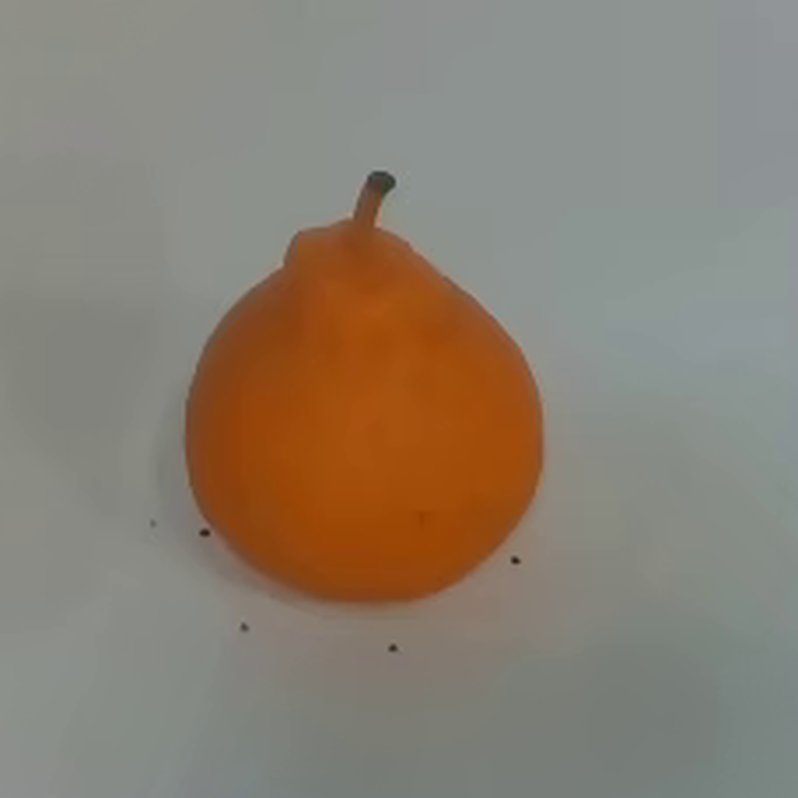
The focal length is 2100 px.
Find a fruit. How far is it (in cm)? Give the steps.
Position in the image: (365, 407)
Edges: (251, 291), (474, 566)
Span in pixels = √((474 − 251)² + (566 − 291)²) = 354 px
Real span ≈ 8.0 cm
Distance = focal length × real span / span in pixels = 2100 × 8.0 / 354 = 47.5 cm
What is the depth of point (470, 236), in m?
0.58
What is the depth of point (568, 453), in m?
0.52
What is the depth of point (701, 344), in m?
0.55
